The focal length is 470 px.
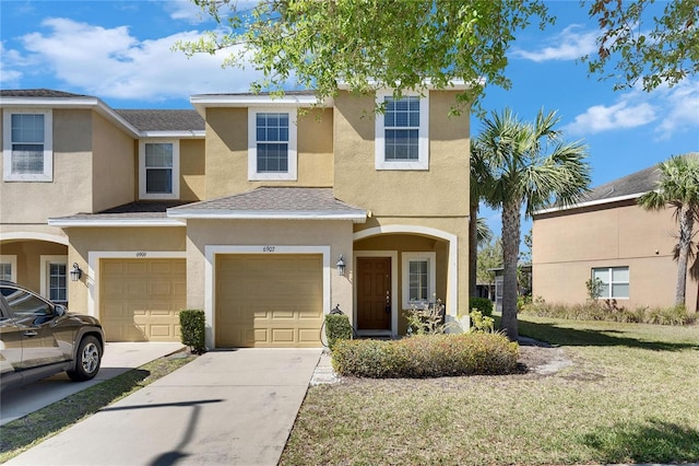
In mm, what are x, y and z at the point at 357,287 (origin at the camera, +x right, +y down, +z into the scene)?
(252, 1666, 14492)

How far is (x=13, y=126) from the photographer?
42.4ft

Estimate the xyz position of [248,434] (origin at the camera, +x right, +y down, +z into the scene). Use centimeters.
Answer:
(-124, 247, 576)

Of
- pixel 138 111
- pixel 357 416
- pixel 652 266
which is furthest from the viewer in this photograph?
pixel 652 266

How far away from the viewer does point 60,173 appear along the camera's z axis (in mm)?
13078

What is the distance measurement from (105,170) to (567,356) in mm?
13456

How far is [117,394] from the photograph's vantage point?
761cm

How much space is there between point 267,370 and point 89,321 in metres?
3.40

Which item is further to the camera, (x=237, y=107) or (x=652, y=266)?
(x=652, y=266)

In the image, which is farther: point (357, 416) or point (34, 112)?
point (34, 112)

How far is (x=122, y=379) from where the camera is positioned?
8625 millimetres

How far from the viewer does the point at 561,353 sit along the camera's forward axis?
11445 millimetres

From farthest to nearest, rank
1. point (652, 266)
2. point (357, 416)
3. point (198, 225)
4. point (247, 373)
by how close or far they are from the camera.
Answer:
point (652, 266)
point (198, 225)
point (247, 373)
point (357, 416)

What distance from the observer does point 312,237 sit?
11.6 m

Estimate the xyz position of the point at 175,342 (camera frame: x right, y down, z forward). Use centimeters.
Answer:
(-471, 297, 1273)

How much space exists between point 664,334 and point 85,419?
1714 cm

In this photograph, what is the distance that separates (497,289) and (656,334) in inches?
503

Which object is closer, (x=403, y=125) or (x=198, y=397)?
(x=198, y=397)

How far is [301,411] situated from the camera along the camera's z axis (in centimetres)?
670

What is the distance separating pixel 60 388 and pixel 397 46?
24.8ft

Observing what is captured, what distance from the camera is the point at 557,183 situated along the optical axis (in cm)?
1277

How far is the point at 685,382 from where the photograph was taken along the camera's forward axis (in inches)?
339

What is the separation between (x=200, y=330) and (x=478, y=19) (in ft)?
29.7
